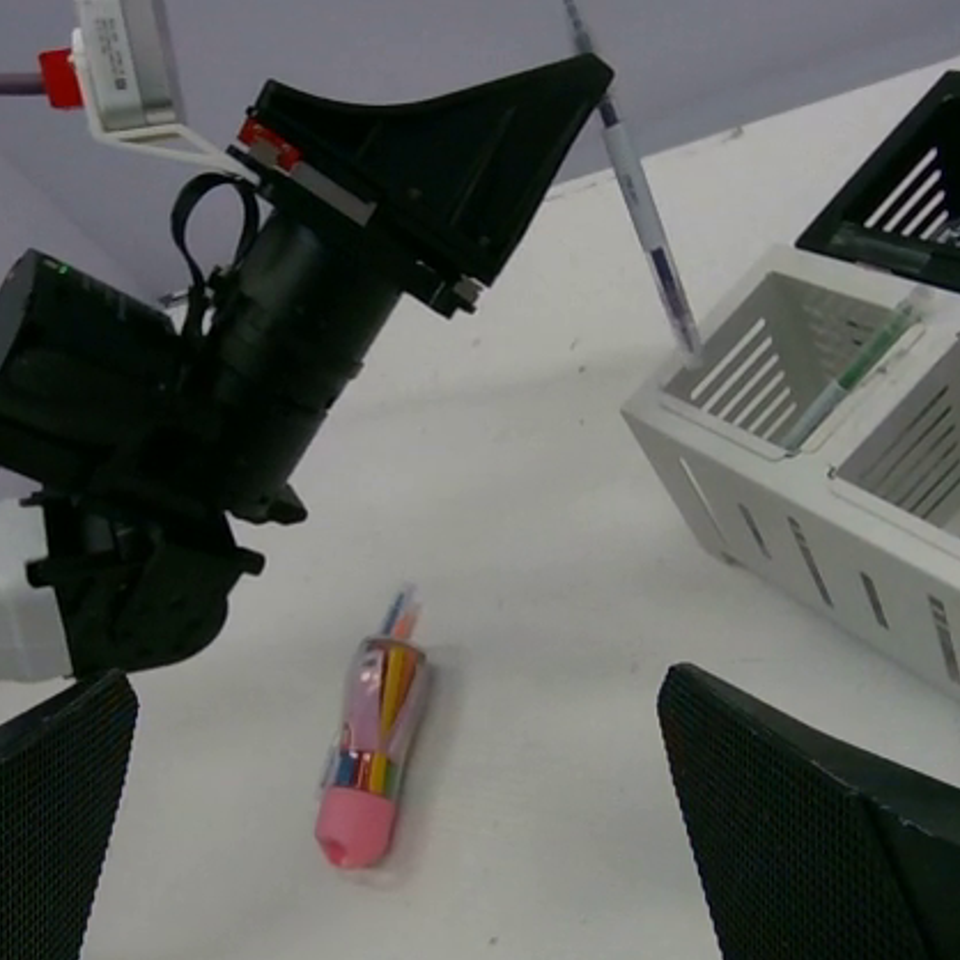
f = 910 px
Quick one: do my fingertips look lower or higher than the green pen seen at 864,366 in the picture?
lower
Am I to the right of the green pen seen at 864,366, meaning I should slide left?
no
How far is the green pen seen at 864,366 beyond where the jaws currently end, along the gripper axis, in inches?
~8.6 inches
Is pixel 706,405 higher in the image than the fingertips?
yes
